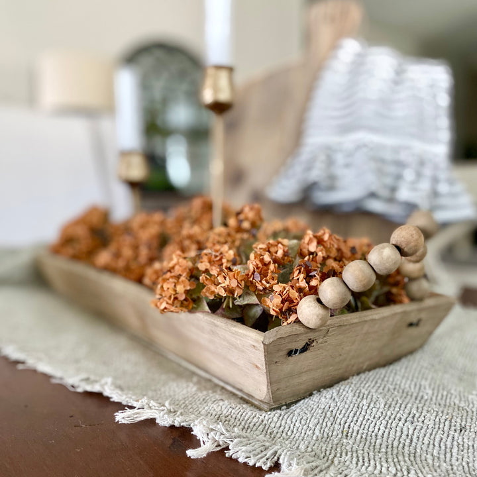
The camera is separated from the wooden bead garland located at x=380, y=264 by 50cm.
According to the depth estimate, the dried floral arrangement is 55cm from the camera.
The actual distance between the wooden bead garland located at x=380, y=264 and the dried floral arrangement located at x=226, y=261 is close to 13cm.
